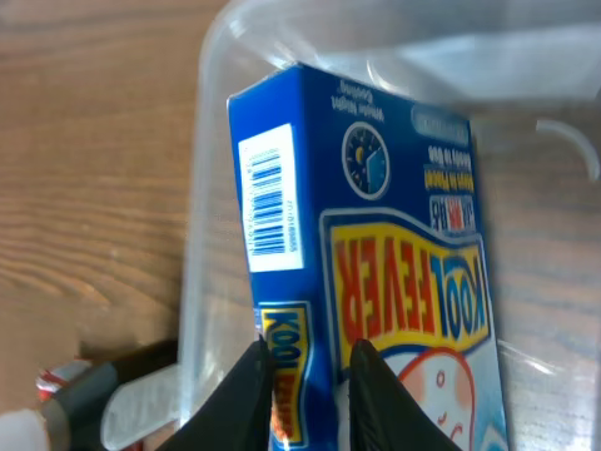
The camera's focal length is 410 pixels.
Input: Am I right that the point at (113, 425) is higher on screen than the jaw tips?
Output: no
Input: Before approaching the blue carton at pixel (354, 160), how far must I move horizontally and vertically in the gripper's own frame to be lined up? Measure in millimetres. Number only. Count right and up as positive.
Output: [11, 43]
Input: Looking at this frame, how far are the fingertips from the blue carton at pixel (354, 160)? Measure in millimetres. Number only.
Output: 52
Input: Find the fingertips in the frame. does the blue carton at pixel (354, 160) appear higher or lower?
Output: higher
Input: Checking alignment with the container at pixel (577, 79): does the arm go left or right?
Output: right
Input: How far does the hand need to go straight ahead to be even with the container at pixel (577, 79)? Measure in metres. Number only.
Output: 0.101
